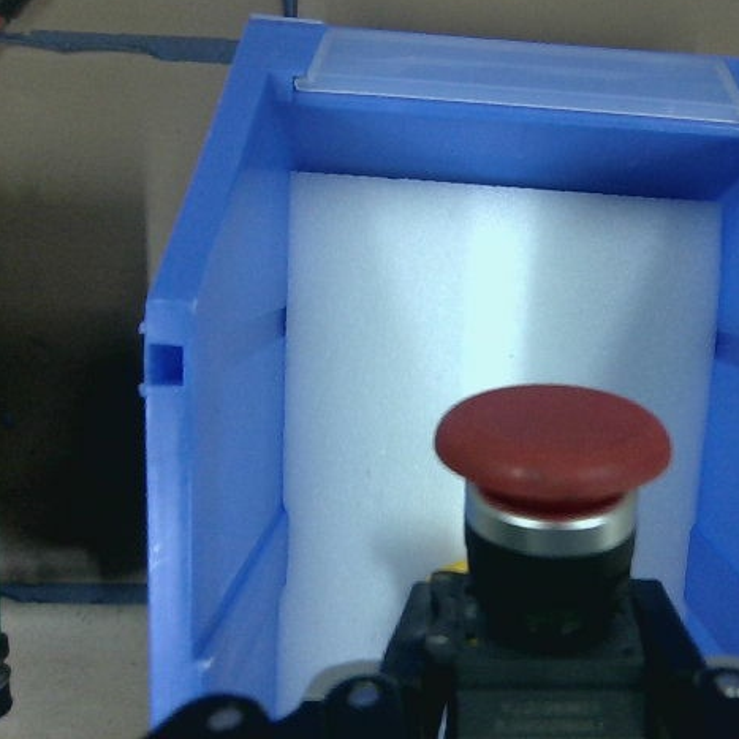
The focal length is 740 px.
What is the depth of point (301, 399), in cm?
29.8
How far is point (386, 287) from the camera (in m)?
0.293
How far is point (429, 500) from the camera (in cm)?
30.8
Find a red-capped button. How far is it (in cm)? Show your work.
Location: (556, 453)
Edges: (437, 451), (670, 451)
Apparent size = 670 - 437 = 233 px
Real size: about 4.0 cm
Depth = focal length * real size / apparent size = 740 * 4.0 / 233 = 12.7 cm
